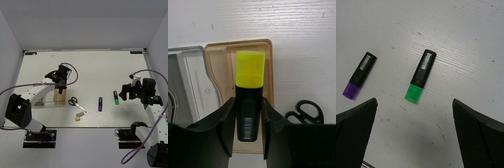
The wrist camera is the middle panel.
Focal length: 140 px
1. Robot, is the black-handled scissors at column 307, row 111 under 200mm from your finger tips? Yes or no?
yes
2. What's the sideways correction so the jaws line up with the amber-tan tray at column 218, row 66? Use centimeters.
left by 5.7cm
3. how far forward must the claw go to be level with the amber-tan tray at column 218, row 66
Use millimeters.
92mm
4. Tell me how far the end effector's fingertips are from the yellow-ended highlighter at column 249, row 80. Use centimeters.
3.0cm
